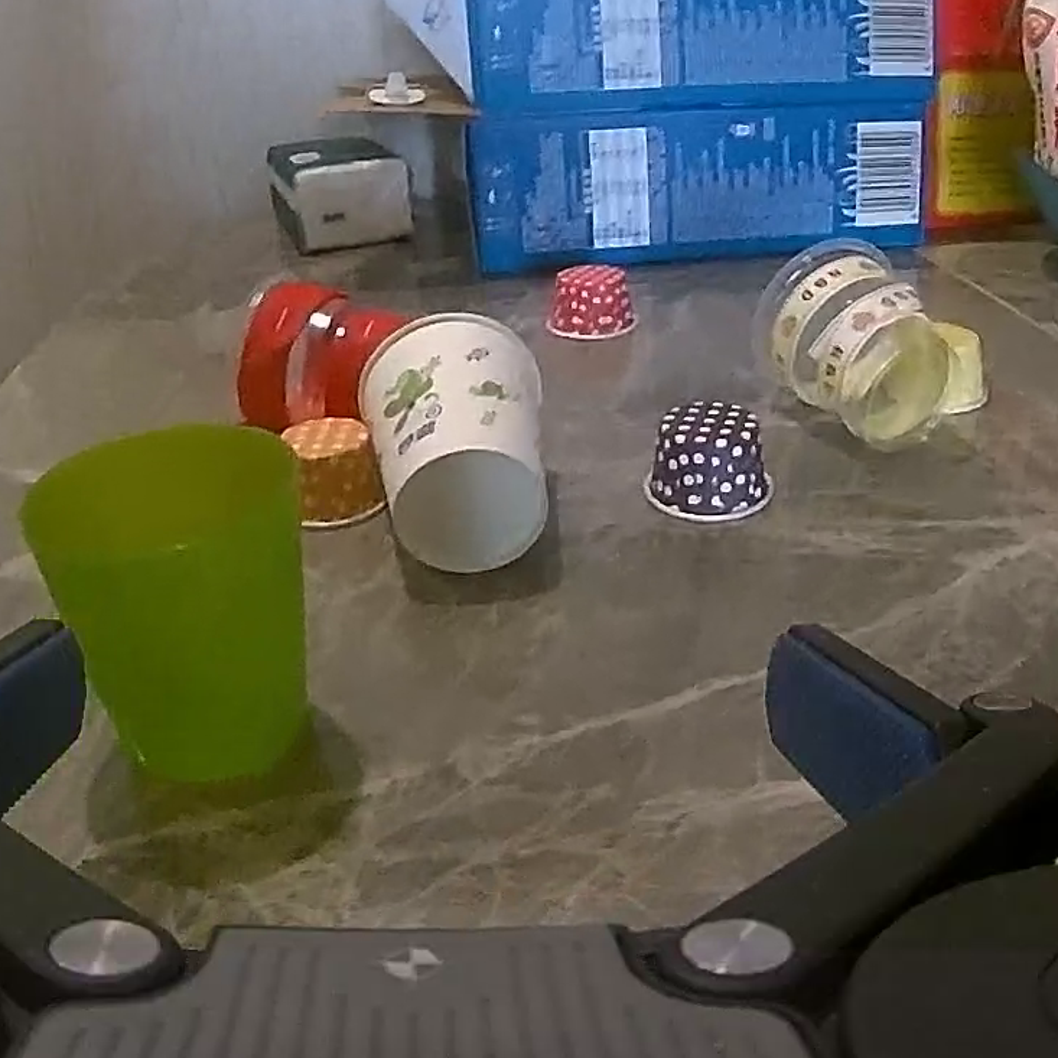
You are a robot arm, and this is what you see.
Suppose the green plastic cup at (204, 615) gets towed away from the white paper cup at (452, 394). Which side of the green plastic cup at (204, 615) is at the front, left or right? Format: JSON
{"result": "left"}
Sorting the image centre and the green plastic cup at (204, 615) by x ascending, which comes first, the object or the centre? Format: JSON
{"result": "the object"}
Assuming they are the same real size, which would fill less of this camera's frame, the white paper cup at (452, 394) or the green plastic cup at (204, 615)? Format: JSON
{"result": "the white paper cup"}
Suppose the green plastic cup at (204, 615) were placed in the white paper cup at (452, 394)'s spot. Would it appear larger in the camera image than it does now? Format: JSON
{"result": "no"}
